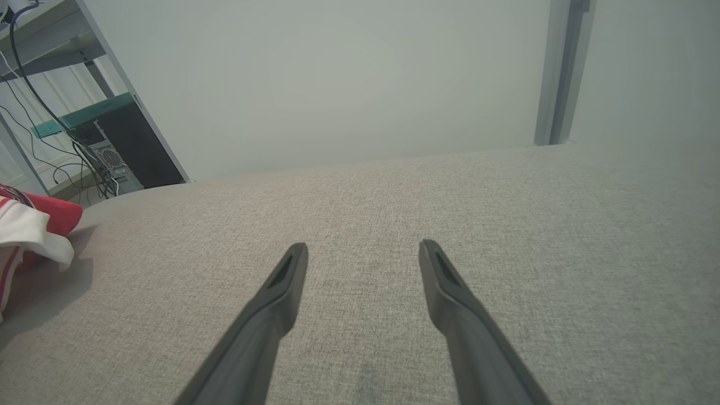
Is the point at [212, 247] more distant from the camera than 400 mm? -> No
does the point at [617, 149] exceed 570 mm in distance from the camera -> No
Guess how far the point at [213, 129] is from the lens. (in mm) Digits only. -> 677
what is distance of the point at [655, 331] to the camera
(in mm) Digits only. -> 131
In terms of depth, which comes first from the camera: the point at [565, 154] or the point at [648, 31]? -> point at [565, 154]
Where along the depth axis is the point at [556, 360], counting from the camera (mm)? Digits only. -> 131
